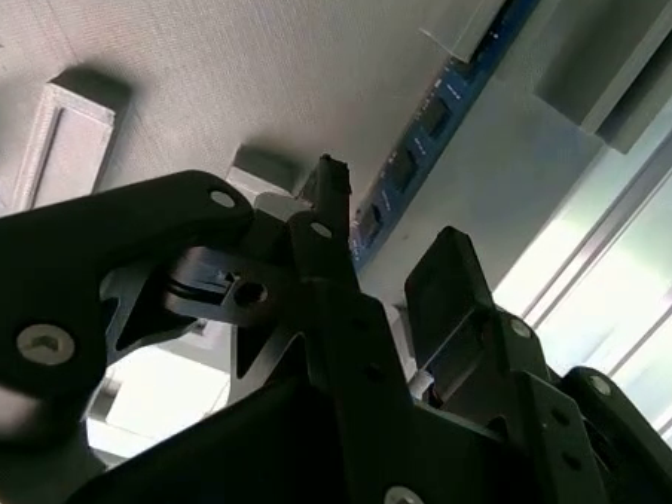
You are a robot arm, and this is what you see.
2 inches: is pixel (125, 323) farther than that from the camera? yes
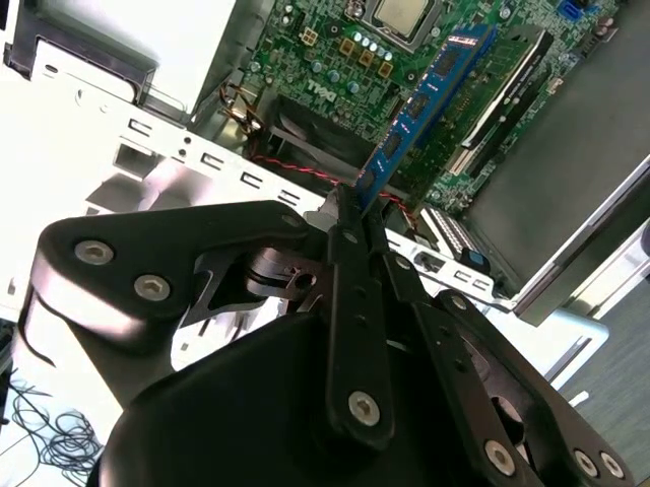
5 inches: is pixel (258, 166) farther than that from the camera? yes
